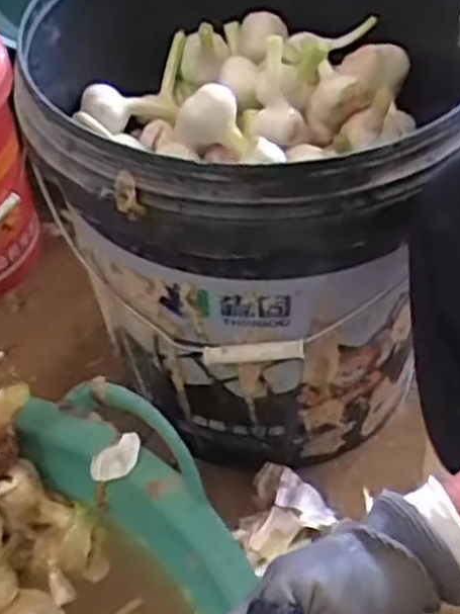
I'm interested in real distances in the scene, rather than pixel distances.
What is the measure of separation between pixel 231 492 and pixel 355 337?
0.22 metres

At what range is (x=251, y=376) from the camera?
0.62 m

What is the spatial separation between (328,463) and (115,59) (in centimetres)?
47.6

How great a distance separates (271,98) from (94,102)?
5.95 inches

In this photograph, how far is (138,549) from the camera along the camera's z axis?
573mm

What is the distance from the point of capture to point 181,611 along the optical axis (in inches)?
21.03

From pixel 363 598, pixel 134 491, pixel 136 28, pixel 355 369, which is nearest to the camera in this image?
pixel 363 598

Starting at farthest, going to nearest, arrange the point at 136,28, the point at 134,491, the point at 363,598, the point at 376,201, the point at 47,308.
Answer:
the point at 47,308, the point at 136,28, the point at 134,491, the point at 376,201, the point at 363,598

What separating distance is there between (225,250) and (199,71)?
31.8cm

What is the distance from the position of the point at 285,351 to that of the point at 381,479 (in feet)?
0.80

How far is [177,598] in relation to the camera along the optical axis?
0.54 meters

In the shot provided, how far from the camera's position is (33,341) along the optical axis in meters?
0.89

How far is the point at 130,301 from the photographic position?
59.5 centimetres

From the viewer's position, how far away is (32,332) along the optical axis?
0.90m

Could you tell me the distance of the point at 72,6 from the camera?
0.69 metres

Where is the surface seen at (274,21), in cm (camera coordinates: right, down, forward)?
(4.2, -26.4, 74.9)

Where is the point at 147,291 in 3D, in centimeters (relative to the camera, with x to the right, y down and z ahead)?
(-6.2, -0.9, 57.6)

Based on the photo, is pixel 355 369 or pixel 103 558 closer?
pixel 103 558

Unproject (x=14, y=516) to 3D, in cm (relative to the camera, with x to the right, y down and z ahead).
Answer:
(-15.9, 15.6, 55.5)

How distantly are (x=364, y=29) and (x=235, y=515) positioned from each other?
47.4cm

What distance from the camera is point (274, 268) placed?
518 mm

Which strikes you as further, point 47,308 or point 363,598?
point 47,308

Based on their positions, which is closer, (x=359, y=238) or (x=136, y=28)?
(x=359, y=238)
